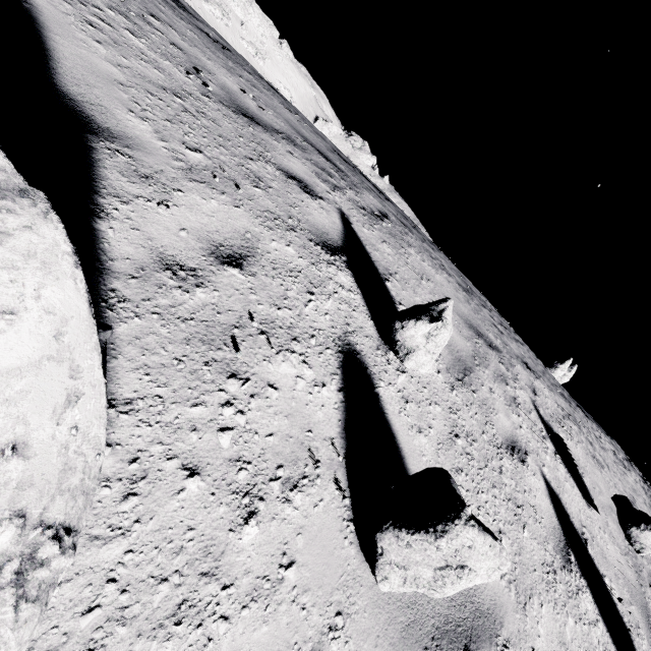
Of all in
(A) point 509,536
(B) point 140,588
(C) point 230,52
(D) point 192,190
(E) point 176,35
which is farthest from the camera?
(C) point 230,52

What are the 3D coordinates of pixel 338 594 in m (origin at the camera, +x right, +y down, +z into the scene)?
(0.06, 1.34, 1.63)

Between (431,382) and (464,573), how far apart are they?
184 centimetres

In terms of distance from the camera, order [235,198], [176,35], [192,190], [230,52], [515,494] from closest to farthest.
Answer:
[192,190], [235,198], [515,494], [176,35], [230,52]

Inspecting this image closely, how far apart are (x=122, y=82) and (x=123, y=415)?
262cm

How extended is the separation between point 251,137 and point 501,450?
451cm

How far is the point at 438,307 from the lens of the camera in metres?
2.83

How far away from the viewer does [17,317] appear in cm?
86

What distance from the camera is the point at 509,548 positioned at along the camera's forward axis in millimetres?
2797

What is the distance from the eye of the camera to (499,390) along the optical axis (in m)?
4.62

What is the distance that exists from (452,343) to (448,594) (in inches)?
116

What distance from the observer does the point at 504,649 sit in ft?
7.18

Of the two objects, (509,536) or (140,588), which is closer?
(140,588)

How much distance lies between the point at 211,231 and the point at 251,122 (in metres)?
2.55

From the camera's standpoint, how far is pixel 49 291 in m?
0.92

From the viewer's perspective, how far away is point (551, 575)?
308 cm

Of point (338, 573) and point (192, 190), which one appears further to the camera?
point (192, 190)

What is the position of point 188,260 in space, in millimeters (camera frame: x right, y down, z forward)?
(-827, -390, 1967)

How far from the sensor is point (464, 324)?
511 cm

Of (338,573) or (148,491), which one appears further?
(338,573)

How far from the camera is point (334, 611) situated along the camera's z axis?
62.1 inches

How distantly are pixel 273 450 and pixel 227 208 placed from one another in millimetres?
1763

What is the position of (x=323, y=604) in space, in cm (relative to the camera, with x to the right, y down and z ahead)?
(-1, 134, 156)
